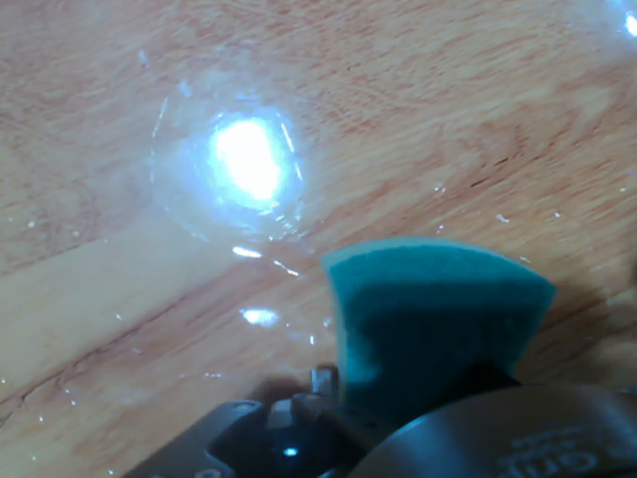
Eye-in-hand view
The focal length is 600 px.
Q1. Distance of pixel (x=587, y=201) relative to pixel (x=157, y=154)?
A. 0.09 meters B. 0.17 meters
A1. B. 0.17 meters

Q2. Could you tell me how far apart pixel (x=236, y=270) and pixel (x=94, y=402) really are?
A. 0.04 meters B. 0.07 meters C. 0.13 meters D. 0.23 meters
A2. B. 0.07 meters

Q3. Compute the depth of pixel (x=94, y=402) in camera coordinates.
A. 0.23 meters B. 0.07 meters C. 0.13 meters D. 0.04 meters
A3. A. 0.23 meters

